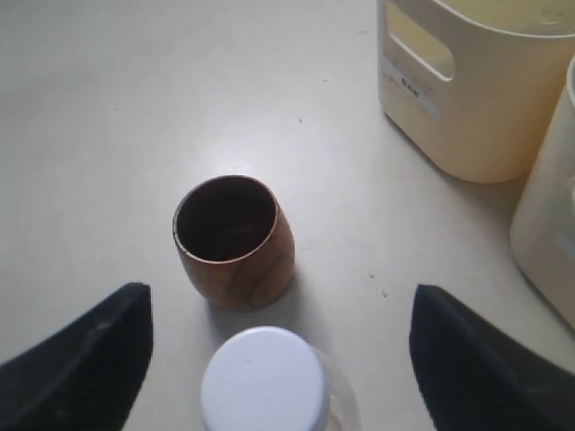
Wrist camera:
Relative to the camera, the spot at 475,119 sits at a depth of 0.30 m.
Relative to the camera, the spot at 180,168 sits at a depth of 0.41 m.
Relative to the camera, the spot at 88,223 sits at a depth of 0.38 m.
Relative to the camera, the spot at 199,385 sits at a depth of 0.29 m.
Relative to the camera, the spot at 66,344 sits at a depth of 0.08 m.
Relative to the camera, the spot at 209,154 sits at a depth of 0.42 m.
